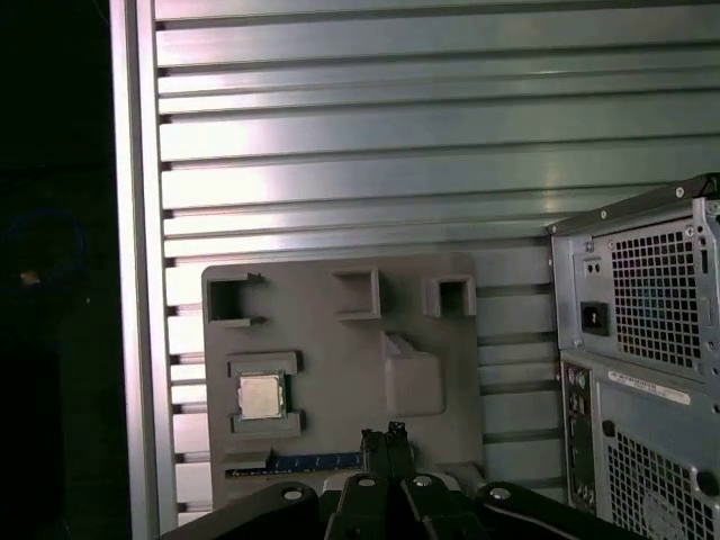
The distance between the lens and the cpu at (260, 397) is 34.2 centimeters.
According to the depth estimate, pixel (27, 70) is 122.8 centimeters from the camera.
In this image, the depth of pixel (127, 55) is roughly 36.9 centimeters.
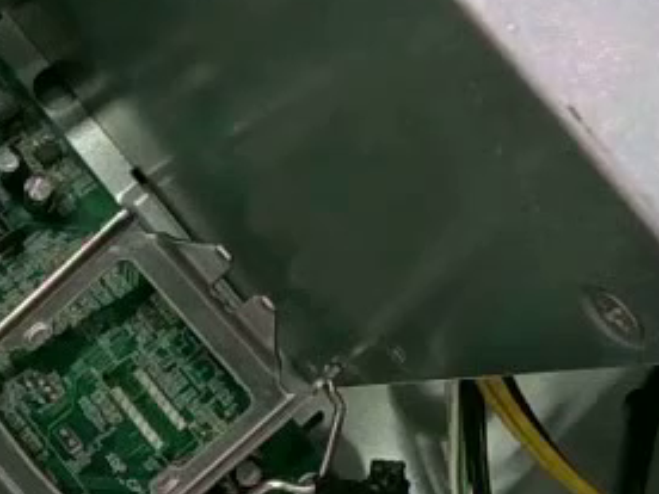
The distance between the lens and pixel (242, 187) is 14.5 centimeters.
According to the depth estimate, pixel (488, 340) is 10.4 centimeters from the camera.
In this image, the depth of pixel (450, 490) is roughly 21.0 centimeters.
